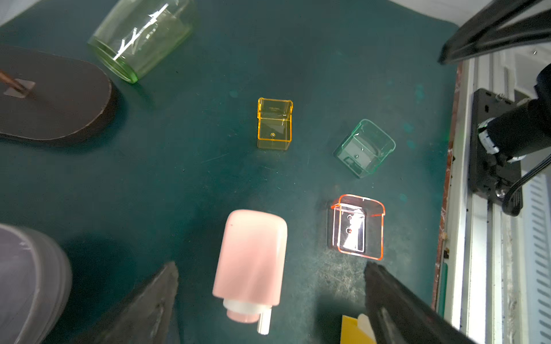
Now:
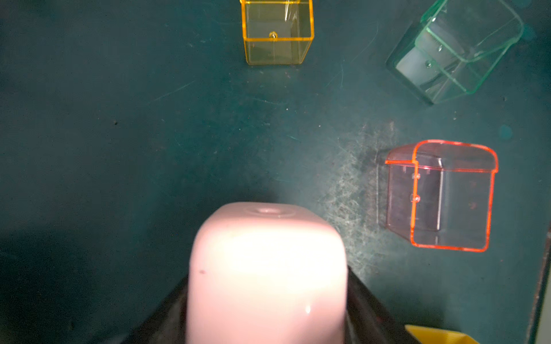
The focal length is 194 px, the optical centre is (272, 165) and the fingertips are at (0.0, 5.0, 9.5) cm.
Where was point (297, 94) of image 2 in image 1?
[283, 165]
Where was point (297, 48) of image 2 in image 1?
[284, 142]
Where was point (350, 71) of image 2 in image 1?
[313, 156]
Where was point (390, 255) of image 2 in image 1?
[334, 265]
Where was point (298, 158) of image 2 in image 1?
[281, 200]
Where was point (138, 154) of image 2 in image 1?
[192, 188]
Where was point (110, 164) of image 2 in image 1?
[176, 192]
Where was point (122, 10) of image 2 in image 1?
[197, 116]
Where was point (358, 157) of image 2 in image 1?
[316, 203]
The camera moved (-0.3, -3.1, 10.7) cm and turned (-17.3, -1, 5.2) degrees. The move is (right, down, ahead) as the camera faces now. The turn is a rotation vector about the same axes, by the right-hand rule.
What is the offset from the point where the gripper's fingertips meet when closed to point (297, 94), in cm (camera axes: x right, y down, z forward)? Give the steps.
In image 1: (283, 165)
Lens distortion: small
With the camera's turn undone = (283, 165) rotated by (17.3, 1, -5.2) degrees = (284, 103)
Shift in x = 284 - 297 = -13 px
Pixels from centre = 284 - 272 = 12 px
Depth = (focal length × move right - pixels from centre × move ahead) / shift = (194 × (-0.3) - 12 × 10.7) / (-13) = (-58.2 - 128.4) / (-13) = -186.6 / (-13) = 14.4 cm
Right of the camera ≈ 1.8 cm
Down from the camera ≈ -4.9 cm
Offset = (right, down, depth) - fingertips = (1.8, -4.9, 14.4) - (0.0, 5.0, 9.5) = (1.8, -9.9, 4.9) cm
If I closed now, would that point be between the fingertips? no
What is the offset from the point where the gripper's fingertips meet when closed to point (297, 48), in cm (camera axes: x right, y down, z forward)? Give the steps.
In image 1: (284, 142)
Lens distortion: small, but non-square pixels can throw off triangulation
Depth by eye ≈ 13.3 cm
Right of the camera ≈ 1.7 cm
Down from the camera ≈ -7.6 cm
Offset = (right, down, depth) - fingertips = (1.7, -7.6, 13.3) - (0.0, 5.0, 9.5) = (1.7, -12.6, 3.8) cm
If I closed now, would that point be between the fingertips? no
